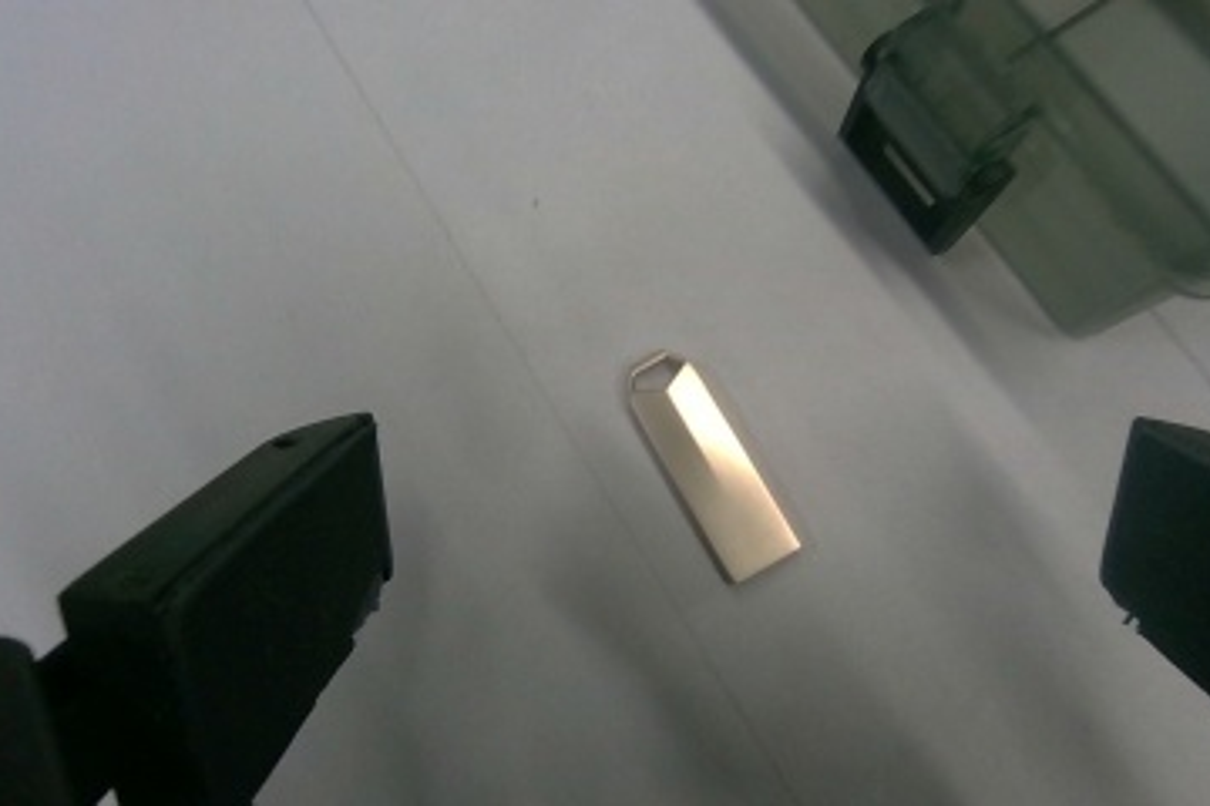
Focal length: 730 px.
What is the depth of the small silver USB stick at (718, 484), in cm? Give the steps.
Real size ~ 3.9 cm
Opposite edges: (645, 359), (765, 565)
Size in the image = sqrt((765 - 645)**2 + (565 - 359)**2) = 238 px
Distance = focal length * real size / size in the image = 730 * 3.9 / 238 = 12.0 cm
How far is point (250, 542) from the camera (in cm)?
6.4
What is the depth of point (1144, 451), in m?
0.08
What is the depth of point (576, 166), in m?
0.13
